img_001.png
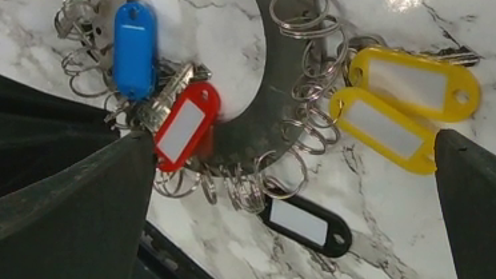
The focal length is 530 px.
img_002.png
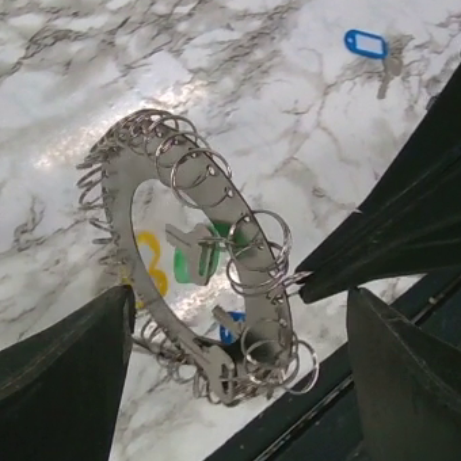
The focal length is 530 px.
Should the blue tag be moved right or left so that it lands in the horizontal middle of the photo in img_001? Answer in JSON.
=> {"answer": "right"}
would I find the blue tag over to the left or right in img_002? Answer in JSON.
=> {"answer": "right"}
